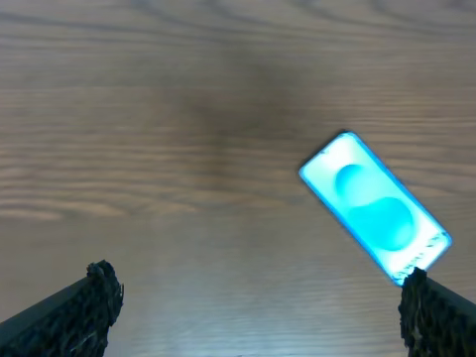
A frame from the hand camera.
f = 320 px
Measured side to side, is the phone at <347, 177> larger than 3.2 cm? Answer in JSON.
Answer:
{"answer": true}
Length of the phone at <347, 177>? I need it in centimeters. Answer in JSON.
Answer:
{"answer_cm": 15.9}
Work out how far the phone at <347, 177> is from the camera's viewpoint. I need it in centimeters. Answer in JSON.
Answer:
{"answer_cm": 33.5}
